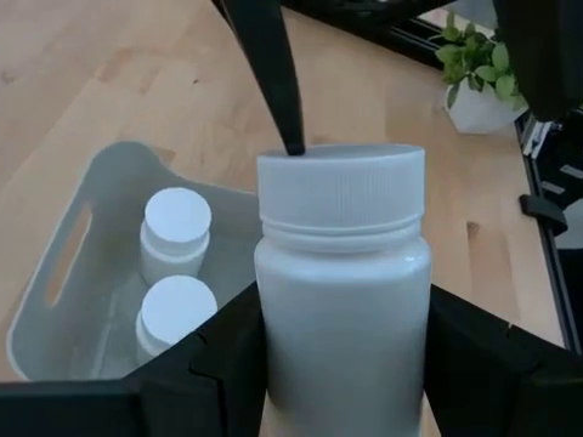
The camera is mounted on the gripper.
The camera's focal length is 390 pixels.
> camera to the surface at (561,187) distance pls
a: 36.8 centimeters
b: 62.9 centimeters
b
> From the camera's point of view, is the surface at (46,37) more than 60 centimeters away?
a: No
b: Yes
a
> Between the surface at (364,62) and the surface at (169,151), which is at greater depth?
a: the surface at (364,62)
b: the surface at (169,151)
a
> hey which is further back, the surface at (432,204) or the surface at (58,180)
a: the surface at (58,180)
b: the surface at (432,204)
b
> Give me the direct distance from the surface at (46,37) to the surface at (58,180).
a: 35.3 centimeters
b: 3.4 centimeters
c: 16.2 centimeters
d: 7.4 centimeters
c
